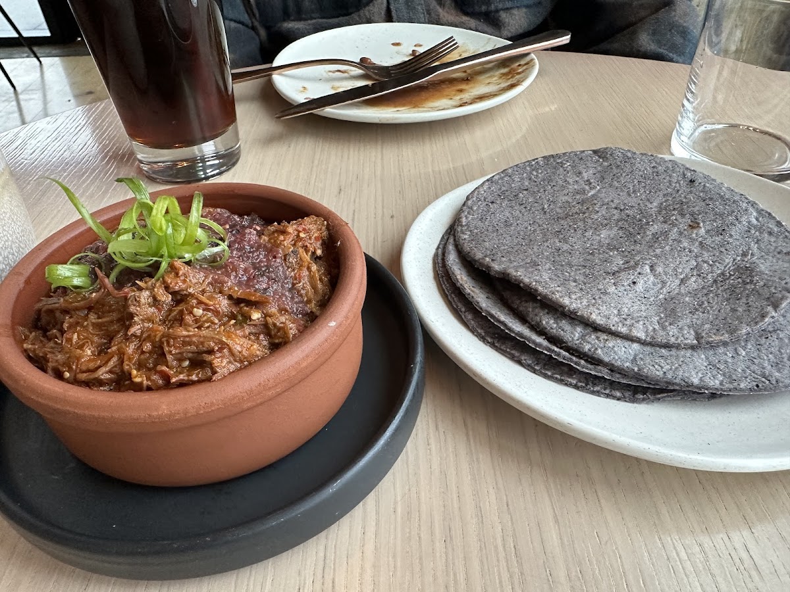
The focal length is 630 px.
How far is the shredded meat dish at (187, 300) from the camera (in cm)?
21.0
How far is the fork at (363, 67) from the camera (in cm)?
49.6
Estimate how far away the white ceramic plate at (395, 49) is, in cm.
49.6
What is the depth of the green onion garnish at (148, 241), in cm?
22.0
